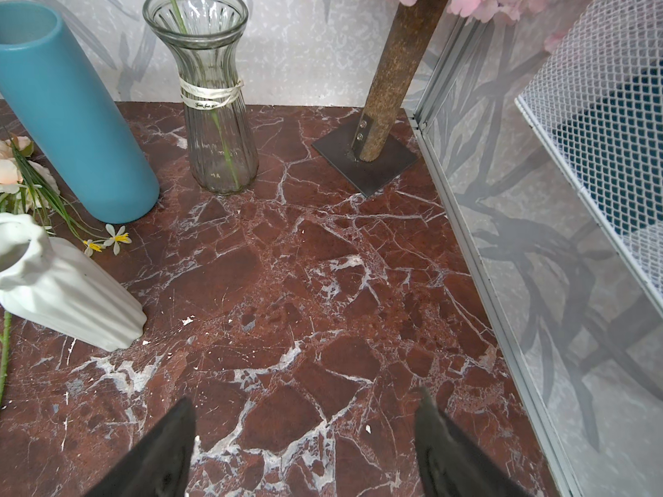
Checking the point at (340, 189) against the point at (285, 240), the one with less depth is the point at (285, 240).
Measured from the camera, the point at (559, 455) is 39.2 centimeters away.
The point at (358, 364) lies at roughly 35.3 centimeters from the camera.
The point at (559, 455) lies at a distance from the point at (285, 240) of about 44.8 centimeters.
In this image, the depth of the point at (183, 317) is roughly 33.4 centimeters.
The distance from the camera to the point at (345, 301) is 38.8 centimeters.
